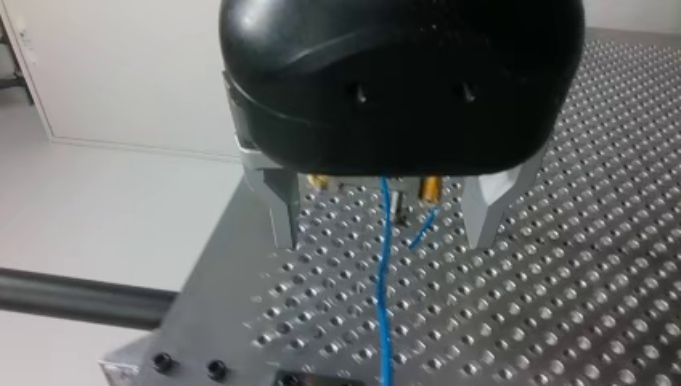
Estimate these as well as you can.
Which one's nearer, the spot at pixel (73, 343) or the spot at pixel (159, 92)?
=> spot at pixel (73, 343)
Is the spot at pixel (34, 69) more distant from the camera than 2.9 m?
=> No.
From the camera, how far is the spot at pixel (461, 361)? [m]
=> 0.29
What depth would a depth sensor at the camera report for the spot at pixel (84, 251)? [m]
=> 1.31
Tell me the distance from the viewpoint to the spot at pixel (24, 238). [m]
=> 1.33
